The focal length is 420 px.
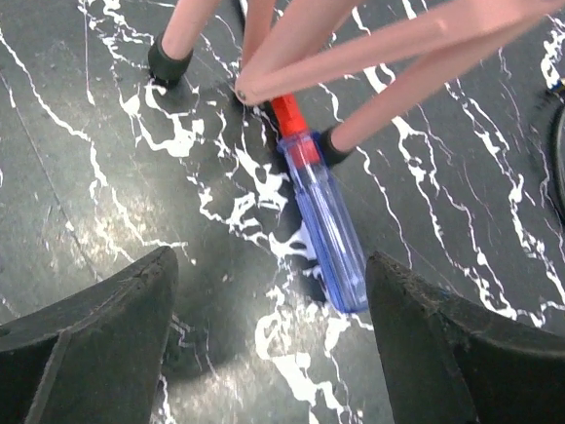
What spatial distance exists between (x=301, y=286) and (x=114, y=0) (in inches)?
6.99

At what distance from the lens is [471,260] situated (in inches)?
10.50

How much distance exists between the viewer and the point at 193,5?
0.162m

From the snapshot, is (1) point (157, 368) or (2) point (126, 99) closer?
(1) point (157, 368)

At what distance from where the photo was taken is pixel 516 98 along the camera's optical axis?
30.3cm

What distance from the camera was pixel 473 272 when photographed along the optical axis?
0.266 m

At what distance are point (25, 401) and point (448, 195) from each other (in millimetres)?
255

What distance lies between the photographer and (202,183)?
215mm

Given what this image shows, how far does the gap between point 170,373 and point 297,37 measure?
15.7cm

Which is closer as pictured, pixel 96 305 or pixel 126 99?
pixel 96 305

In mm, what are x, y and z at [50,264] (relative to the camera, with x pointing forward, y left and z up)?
(186, 104, -23)

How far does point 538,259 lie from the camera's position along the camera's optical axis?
11.27 inches

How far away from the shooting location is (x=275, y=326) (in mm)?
217

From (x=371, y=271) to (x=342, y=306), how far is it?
7.4 cm

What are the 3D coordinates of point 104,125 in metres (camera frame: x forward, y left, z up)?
(0.203, 0.087, 0.042)

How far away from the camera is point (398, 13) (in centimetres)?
27.7

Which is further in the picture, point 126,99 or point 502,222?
point 502,222
